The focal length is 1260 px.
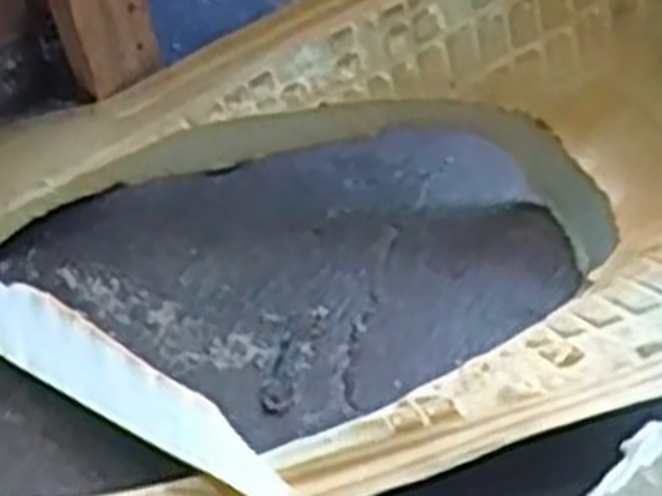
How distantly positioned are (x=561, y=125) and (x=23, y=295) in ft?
1.183

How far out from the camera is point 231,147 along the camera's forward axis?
81.9cm

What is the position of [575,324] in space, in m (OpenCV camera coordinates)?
(0.135, 0.042, 0.710)

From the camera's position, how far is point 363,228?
842mm

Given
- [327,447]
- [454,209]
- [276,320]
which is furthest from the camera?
[454,209]

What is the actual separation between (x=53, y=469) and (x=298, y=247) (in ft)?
0.747

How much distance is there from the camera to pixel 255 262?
812 mm

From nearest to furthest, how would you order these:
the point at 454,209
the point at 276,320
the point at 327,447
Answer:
the point at 327,447 < the point at 276,320 < the point at 454,209

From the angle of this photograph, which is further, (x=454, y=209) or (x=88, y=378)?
(x=454, y=209)

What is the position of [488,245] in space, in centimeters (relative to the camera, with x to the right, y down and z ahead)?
(10.2, -0.1, 83.0)

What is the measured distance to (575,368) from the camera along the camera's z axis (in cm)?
67.8

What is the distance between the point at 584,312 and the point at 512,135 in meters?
0.161

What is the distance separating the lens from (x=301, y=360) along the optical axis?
0.750m

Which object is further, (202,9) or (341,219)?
(202,9)

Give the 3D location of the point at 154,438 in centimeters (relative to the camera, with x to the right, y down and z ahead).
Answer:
(-9.7, 10.5, 68.4)

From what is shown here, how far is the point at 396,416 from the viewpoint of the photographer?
67.5cm

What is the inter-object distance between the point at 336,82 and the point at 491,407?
0.832 feet

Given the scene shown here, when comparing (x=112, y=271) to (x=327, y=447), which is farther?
(x=112, y=271)

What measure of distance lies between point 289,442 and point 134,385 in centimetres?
10.2

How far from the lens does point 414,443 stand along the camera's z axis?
0.660 m

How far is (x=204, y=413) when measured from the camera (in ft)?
2.310

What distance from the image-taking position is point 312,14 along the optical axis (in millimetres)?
816

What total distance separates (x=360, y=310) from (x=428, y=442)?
0.476 ft
